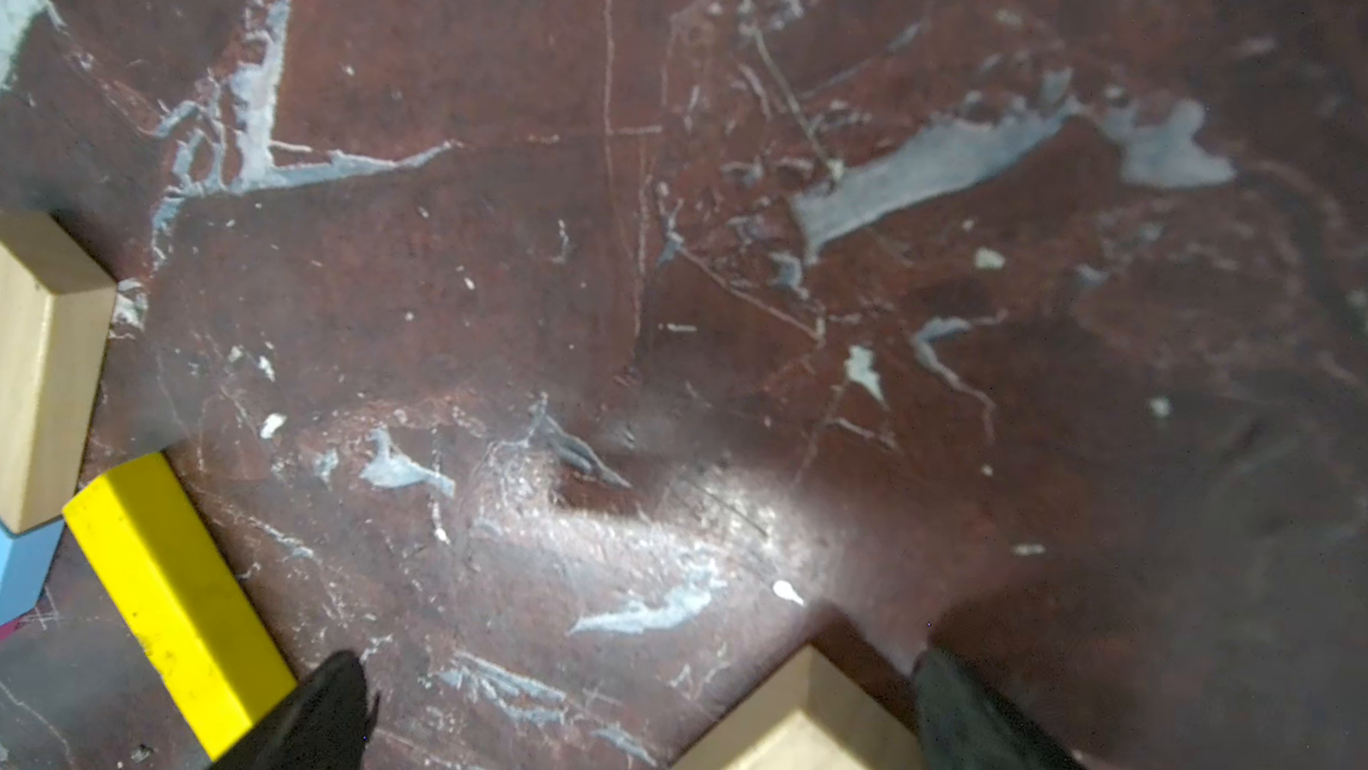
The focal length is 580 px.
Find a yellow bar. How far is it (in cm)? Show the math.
Location: (132, 520)
Edge pixels: (133, 632), (231, 573)
Apparent span = sqrt((231 - 133)**2 + (632 - 573)**2) = 114 px
Real span ~ 3.1 cm
Distance = focal length * real span / apparent span = 580 * 3.1 / 114 = 15.8 cm
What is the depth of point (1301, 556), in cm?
7.5
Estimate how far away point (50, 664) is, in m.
0.224
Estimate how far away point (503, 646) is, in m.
0.131
